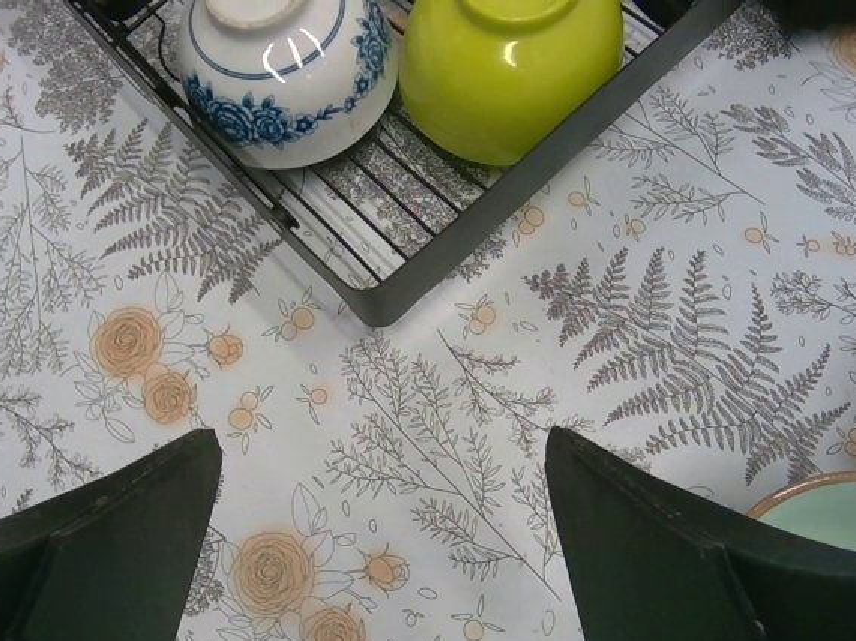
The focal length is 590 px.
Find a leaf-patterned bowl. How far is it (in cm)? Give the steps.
Position in the image: (290, 78)
Opposite edges: (183, 84), (394, 84)
Apparent size = 394 - 183 = 211 px
True size ≈ 10.3 cm
Distance from the camera = focal length * true size / apparent size = 590 * 10.3 / 211 = 28.8 cm
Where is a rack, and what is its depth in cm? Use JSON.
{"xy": [388, 218], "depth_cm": 31.7}
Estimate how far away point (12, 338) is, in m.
0.328
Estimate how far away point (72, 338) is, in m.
0.323
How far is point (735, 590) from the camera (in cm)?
6.8
